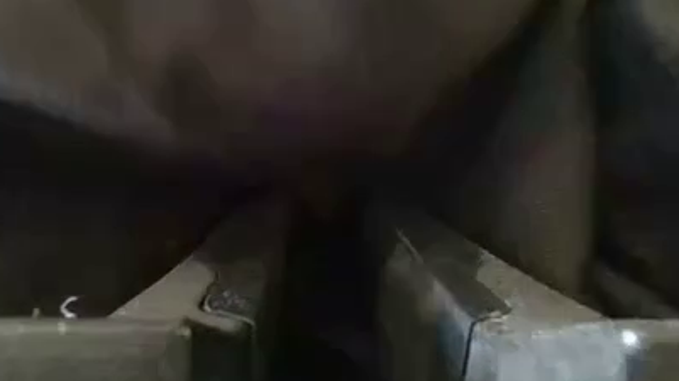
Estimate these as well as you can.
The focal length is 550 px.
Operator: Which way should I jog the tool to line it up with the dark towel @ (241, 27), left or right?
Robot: left
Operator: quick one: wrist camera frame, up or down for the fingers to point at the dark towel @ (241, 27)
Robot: up
